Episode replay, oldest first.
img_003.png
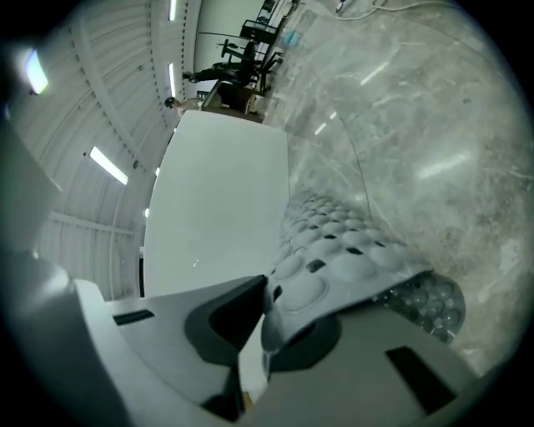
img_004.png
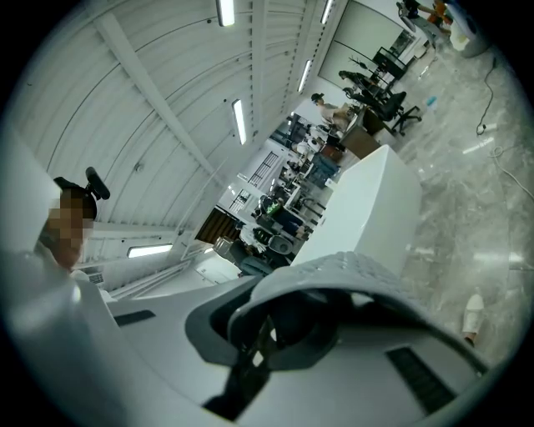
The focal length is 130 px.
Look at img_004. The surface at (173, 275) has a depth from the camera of 3200 mm.
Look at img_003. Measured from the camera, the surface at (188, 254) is 382 mm away.
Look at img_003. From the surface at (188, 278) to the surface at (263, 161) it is 581 mm.
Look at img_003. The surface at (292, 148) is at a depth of 609 mm.
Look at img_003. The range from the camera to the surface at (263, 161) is 577 mm.
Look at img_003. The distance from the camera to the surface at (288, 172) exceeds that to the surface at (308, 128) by 139 mm.
